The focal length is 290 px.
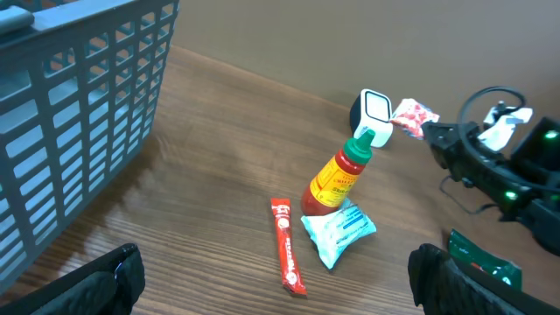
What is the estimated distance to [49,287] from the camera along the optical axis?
64 mm

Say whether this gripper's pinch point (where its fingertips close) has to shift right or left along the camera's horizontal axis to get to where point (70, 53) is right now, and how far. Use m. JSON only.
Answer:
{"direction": "left", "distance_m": 0.142}

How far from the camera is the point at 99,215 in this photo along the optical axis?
1.192 ft

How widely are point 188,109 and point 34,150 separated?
0.375 meters

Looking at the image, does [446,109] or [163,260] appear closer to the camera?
[163,260]

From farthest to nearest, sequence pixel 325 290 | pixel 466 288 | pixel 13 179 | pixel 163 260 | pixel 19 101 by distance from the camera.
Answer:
pixel 325 290 → pixel 163 260 → pixel 13 179 → pixel 19 101 → pixel 466 288

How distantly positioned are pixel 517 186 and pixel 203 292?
416 mm

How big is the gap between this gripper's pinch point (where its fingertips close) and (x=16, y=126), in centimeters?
18.4

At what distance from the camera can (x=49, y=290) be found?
63 millimetres

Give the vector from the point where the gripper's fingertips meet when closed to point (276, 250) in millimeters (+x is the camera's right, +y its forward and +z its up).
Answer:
(-5, 322, -102)

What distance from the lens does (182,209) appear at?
0.410 meters

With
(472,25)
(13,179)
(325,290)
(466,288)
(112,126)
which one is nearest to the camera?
(466,288)

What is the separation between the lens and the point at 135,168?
1.412ft

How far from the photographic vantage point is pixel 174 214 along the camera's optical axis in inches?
15.77

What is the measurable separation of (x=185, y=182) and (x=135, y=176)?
7.3 centimetres

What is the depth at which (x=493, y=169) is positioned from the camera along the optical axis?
0.386 meters

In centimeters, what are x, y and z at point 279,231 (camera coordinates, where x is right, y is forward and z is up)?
(-0.1, 43.0, -11.0)

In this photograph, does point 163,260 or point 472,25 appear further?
point 472,25

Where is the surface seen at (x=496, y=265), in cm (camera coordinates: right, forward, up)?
(40.5, 52.6, -20.1)

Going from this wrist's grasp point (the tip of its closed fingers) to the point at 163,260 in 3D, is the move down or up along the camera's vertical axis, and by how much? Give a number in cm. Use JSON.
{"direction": "down", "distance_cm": 9.4}

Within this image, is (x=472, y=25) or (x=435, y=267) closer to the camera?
(x=435, y=267)

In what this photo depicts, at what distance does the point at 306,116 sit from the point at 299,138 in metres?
0.092

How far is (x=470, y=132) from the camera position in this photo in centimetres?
42.1

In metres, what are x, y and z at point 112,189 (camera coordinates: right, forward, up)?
(-0.235, 0.394, -0.043)

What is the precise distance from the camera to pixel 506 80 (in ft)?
2.393

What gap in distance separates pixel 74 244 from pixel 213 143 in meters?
0.260

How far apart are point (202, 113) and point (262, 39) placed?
26.3 cm
